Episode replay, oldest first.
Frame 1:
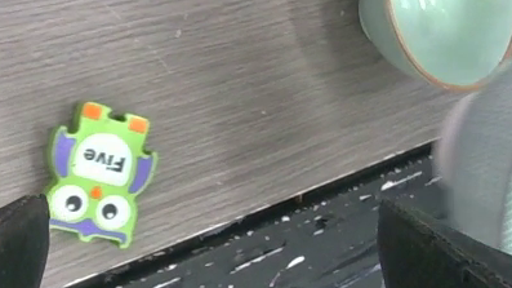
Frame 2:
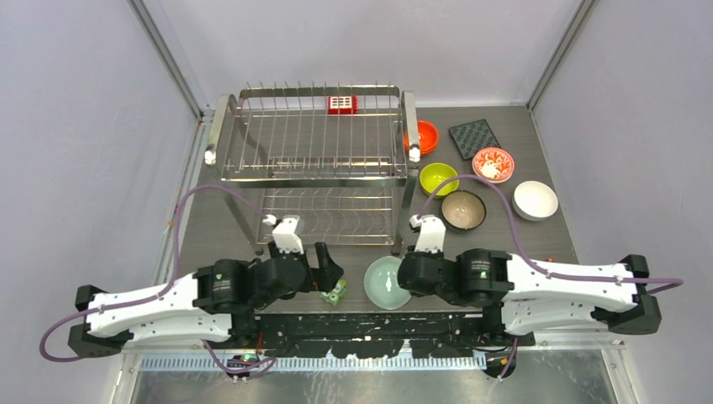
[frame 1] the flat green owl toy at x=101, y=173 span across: 2.0 inches
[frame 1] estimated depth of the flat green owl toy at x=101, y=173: 11.2 inches
